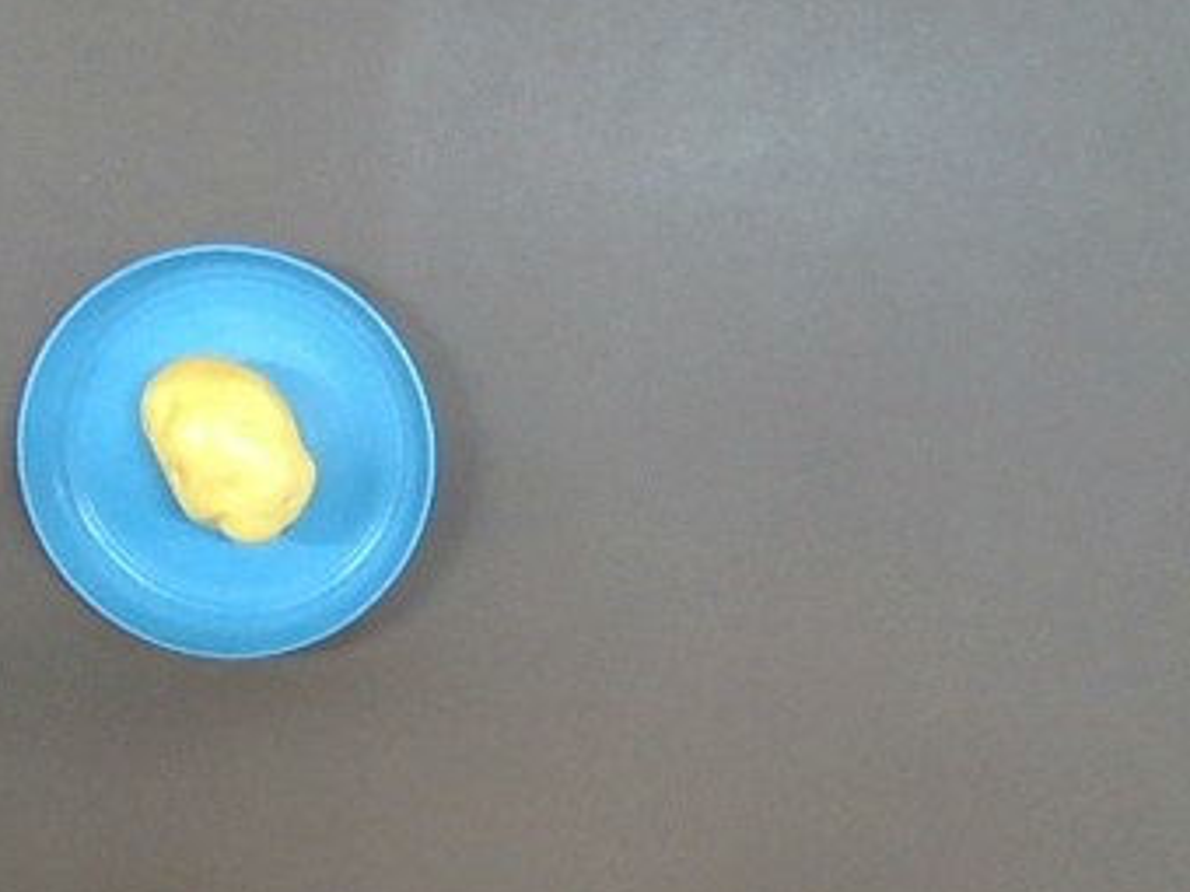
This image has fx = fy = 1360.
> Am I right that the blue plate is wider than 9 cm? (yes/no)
yes
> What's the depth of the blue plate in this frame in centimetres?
The blue plate sits about 66.4 cm away.
